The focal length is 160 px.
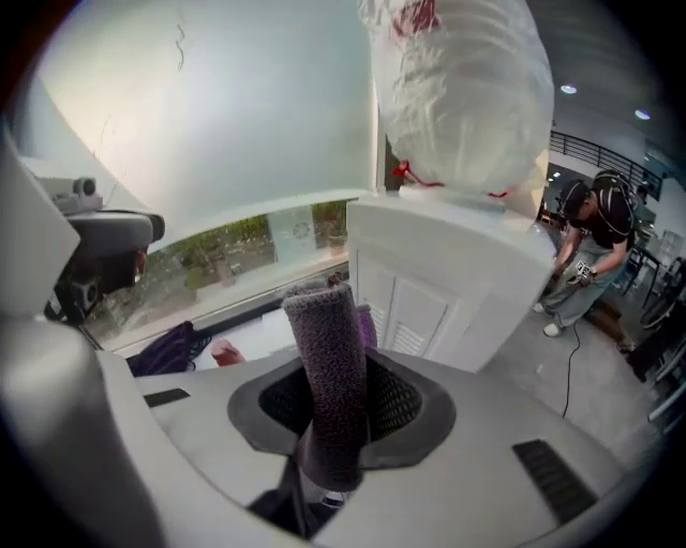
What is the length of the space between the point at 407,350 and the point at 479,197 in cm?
27.4

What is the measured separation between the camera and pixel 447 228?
146 millimetres

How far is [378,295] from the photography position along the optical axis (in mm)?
276

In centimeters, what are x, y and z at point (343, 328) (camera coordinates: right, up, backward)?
(0.0, -2.5, -6.9)

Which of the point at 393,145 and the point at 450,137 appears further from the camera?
the point at 393,145

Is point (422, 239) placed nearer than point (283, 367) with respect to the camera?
No

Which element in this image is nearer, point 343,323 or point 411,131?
point 343,323

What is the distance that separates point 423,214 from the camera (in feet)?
0.528

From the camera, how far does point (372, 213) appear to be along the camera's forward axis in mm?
218

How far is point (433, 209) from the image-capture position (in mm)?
171

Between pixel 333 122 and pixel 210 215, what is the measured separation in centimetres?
59.5

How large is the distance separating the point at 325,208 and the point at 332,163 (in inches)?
9.19

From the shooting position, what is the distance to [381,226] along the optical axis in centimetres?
21.4

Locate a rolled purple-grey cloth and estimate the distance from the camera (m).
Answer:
[322, 325], 0.067 m

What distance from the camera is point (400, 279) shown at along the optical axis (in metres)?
0.223

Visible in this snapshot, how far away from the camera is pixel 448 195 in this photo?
0.625 feet

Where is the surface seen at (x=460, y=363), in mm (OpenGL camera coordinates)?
(169, -135, -186)

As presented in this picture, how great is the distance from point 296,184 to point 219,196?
11.12 inches
